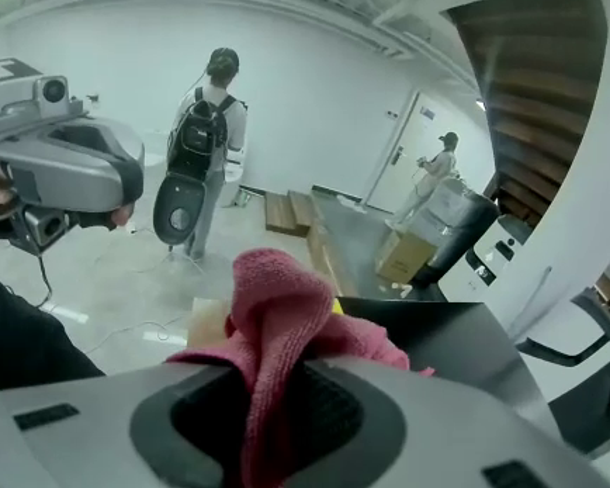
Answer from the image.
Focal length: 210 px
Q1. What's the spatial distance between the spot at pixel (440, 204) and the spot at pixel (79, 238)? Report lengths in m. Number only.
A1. 3.74

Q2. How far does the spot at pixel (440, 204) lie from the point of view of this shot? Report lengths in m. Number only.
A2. 2.09

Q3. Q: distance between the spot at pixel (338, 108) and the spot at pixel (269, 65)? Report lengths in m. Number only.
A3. 1.13

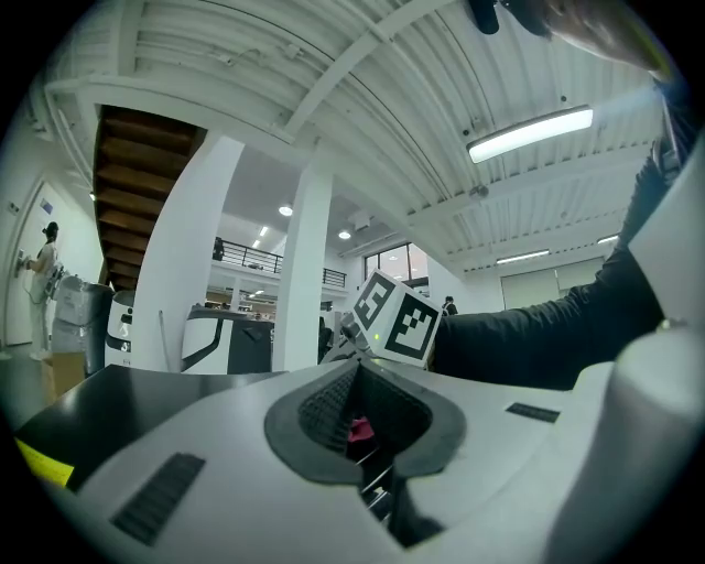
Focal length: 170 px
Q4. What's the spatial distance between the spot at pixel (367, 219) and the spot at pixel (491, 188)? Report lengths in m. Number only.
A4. 4.64

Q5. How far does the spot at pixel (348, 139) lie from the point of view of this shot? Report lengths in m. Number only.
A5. 1.33

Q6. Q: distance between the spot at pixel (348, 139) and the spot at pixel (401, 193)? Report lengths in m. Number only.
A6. 1.00

